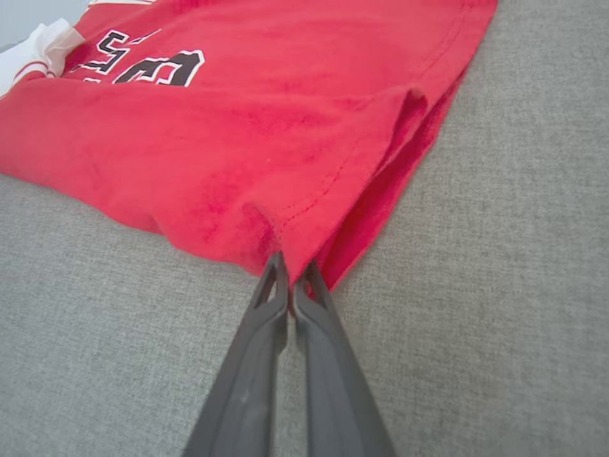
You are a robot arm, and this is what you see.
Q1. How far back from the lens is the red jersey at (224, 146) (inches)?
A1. 5.7 in.

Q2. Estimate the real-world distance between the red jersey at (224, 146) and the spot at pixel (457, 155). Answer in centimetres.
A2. 10.1 cm.

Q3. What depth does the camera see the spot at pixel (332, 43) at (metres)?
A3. 0.166 m.

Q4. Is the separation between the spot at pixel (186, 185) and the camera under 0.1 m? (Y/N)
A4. N.

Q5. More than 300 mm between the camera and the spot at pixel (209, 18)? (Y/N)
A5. N.

